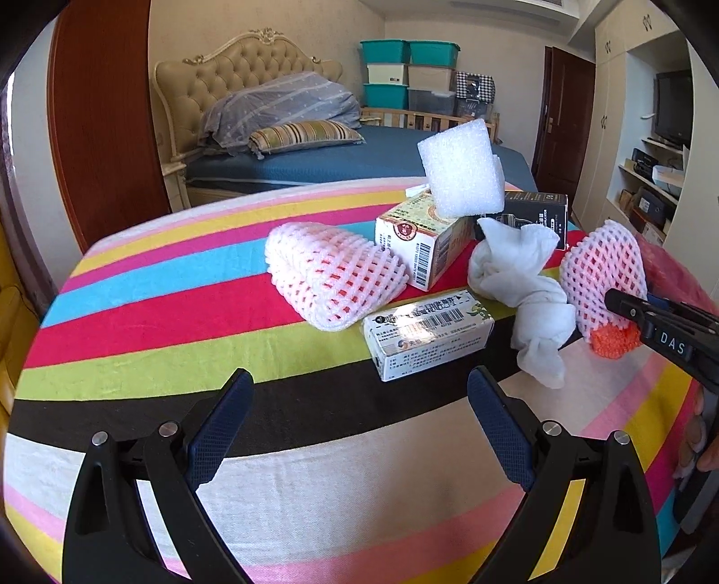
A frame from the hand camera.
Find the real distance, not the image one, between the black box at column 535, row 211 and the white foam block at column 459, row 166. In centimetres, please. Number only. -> 7.2
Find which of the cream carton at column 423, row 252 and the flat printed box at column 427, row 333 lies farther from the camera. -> cream carton
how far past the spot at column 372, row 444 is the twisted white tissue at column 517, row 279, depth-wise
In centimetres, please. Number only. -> 3.2
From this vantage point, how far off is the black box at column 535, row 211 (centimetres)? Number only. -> 17.8
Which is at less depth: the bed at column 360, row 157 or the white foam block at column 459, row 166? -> white foam block
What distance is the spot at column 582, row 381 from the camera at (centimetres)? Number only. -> 14.7
